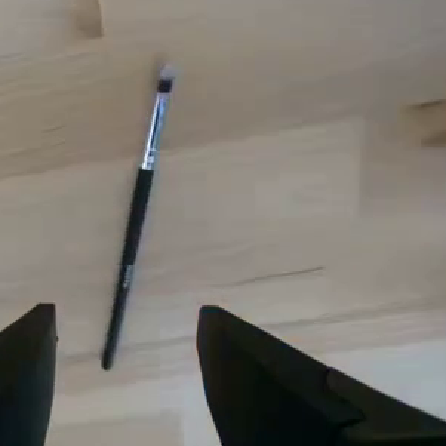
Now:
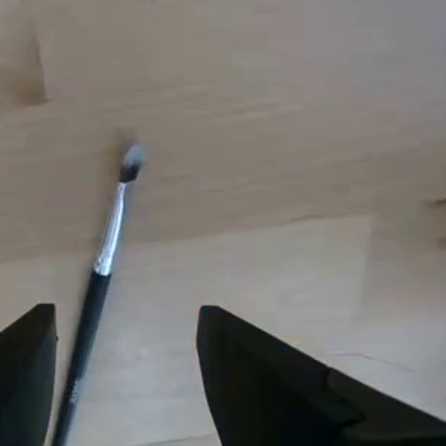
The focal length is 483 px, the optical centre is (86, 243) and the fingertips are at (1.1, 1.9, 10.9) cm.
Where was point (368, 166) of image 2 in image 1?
[354, 77]
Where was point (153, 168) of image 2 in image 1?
[184, 84]
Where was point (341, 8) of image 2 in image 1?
out of view
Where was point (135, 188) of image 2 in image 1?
[171, 100]
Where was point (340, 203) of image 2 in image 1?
[334, 110]
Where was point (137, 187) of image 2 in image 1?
[172, 99]
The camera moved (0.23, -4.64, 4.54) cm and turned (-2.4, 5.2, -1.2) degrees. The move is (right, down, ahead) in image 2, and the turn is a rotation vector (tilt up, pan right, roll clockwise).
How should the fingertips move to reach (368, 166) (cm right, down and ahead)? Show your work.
Same point in image 1: (354, 77)
Lens distortion: small
Corrected for the turn = (354, 77) rotated by (2.4, -5.2, 1.2) degrees = (306, 67)
Disparity in y = 67 - 166 = -99 px
Pixels from centre = 67 - 243 = -176 px
Depth = (focal length * move down - pixels from centre * move ahead) / disparity = (483 * (-4.64) - (-176) * 4.54) / (-99) = (-2241.12 - (-799.04)) / (-99) = -1442.08 / (-99) = 14.6 cm
Right of the camera = (x - centre x) * depth / focal length = (368 - 86) * 14.6 / 483 = 8.5 cm
Down from the camera = (y - centre y) * depth / focal length = (166 - 243) * 14.6 / 483 = -2.3 cm
From the fingertips = (right, down, depth) - fingertips = (8.5, -2.3, 14.6) - (1.1, 1.9, 10.9) = (7.4, -4.2, 3.7) cm
Between the fingers? no
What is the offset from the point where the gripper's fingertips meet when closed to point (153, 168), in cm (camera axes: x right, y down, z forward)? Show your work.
Same point in image 1: (184, 84)
Lens distortion: small
Corrected for the turn = (184, 84) rotated by (2.4, -5.2, 1.2) degrees = (144, 65)
Disparity in y = 65 - 168 = -103 px
Pixels from centre = 65 - 243 = -178 px
Depth = (focal length * move down - pixels from centre * move ahead) / disparity = (483 * (-4.64) - (-178) * 4.54) / (-103) = (-2241.12 - (-808.12)) / (-103) = -1433 / (-103) = 13.9 cm
Right of the camera = (x - centre x) * depth / focal length = (153 - 86) * 13.9 / 483 = 1.9 cm
Down from the camera = (y - centre y) * depth / focal length = (168 - 243) * 13.9 / 483 = -2.2 cm
From the fingertips = (right, down, depth) - fingertips = (1.9, -2.2, 13.9) - (1.1, 1.9, 10.9) = (0.8, -4.1, 3.0) cm
Between the fingers? no
